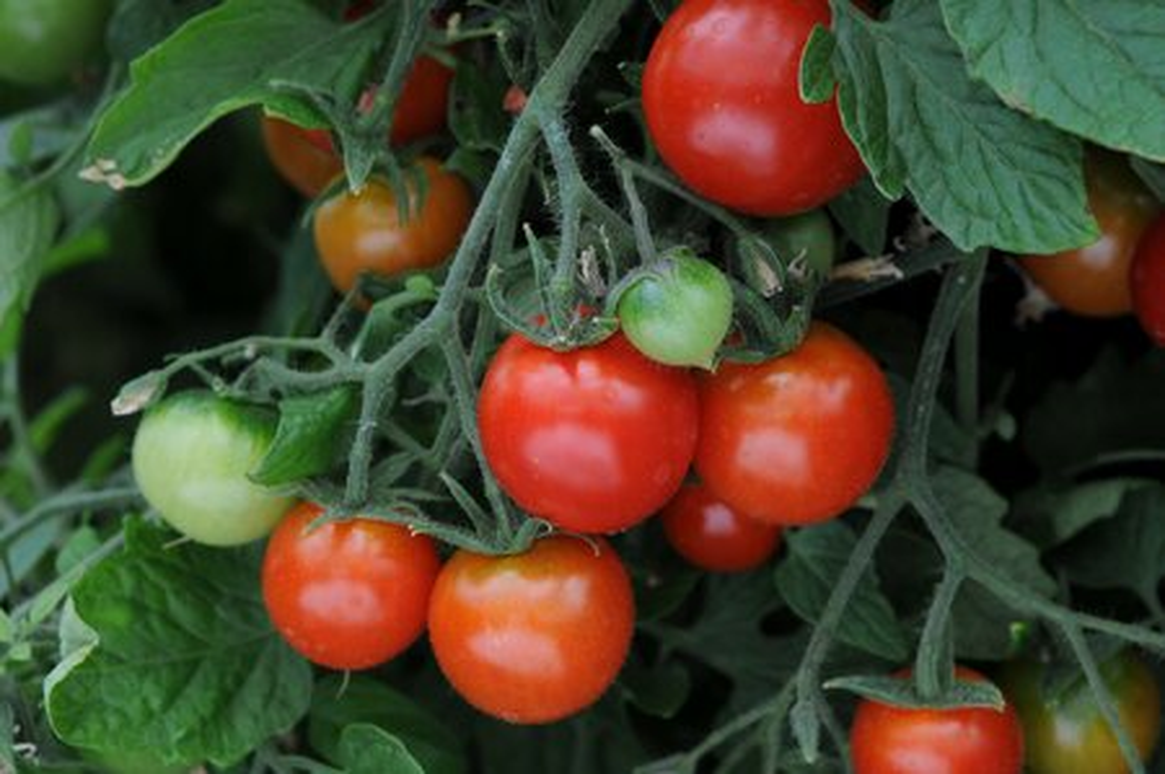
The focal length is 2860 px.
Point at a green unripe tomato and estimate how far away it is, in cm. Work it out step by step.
Location: (208, 467)
Edges: (161, 402), (255, 537)
Size in the image = √((255 − 161)² + (537 − 402)²) = 165 px
True size ≈ 2.6 cm
Distance from the camera = focal length × true size / size in the image = 2860 × 2.6 / 165 = 45.1 cm
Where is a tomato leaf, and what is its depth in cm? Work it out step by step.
Location: (177, 656)
Edges: (66, 658), (309, 679)
Size in the image = √((309 − 66)² + (679 − 658)²) = 244 px
True size ≈ 4.0 cm
Distance from the camera = focal length × true size / size in the image = 2860 × 4.0 / 244 = 46.9 cm
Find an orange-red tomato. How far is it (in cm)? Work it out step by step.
Location: (534, 627)
Edges: (433, 651), (632, 601)
Size in the image = √((632 − 433)² + (651 − 601)²) = 205 px
True size ≈ 3.1 cm
Distance from the camera = focal length × true size / size in the image = 2860 × 3.1 / 205 = 43.2 cm
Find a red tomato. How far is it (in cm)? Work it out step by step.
Location: (586, 431)
Edges: (480, 405), (689, 456)
Size in the image = √((689 − 480)² + (456 − 405)²) = 215 px
True size ≈ 3.1 cm
Distance from the camera = focal length × true size / size in the image = 2860 × 3.1 / 215 = 41.2 cm
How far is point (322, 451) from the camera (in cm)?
43.2
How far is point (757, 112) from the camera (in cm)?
41.3
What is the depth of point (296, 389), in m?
0.44
